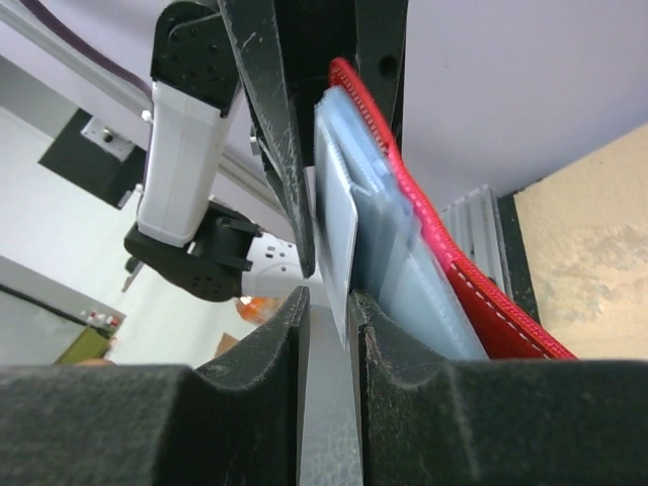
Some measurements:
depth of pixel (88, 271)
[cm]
248.5 cm
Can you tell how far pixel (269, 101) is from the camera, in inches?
6.2 in
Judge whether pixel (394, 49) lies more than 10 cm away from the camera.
yes
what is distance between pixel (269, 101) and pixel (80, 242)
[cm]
282.2 cm
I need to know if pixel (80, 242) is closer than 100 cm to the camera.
no
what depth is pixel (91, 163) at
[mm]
1061 mm
